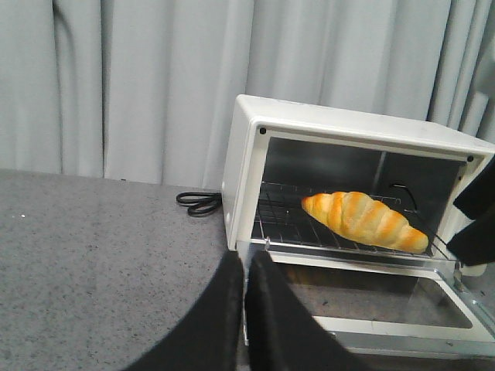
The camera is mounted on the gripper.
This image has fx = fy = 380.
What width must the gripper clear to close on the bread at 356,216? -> about 5.8 cm
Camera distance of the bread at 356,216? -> about 45.3 cm
